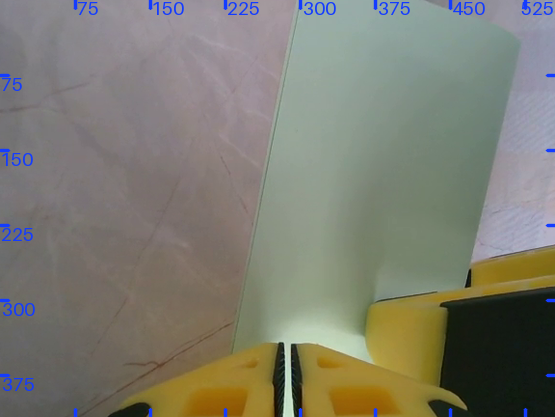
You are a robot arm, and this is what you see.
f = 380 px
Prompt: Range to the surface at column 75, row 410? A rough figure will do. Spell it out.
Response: Seven centimetres.

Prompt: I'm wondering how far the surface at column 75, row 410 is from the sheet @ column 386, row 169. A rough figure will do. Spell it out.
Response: Ten centimetres.

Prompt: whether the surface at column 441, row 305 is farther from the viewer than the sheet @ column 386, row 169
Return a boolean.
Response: False

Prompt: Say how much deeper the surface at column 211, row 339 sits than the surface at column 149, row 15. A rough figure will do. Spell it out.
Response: Two centimetres.

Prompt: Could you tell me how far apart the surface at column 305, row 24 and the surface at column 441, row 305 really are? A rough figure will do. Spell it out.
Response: Seven centimetres.

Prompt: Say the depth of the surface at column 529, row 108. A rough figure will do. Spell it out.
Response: Twenty centimetres.

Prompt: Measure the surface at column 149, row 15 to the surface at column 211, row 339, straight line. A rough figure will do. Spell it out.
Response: Seven centimetres.

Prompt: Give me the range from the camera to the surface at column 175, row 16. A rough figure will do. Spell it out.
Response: Seven centimetres.

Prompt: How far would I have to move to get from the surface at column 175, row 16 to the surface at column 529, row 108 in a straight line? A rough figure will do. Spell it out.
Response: Twenty centimetres.

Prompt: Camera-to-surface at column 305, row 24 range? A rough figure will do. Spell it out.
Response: Nine centimetres.

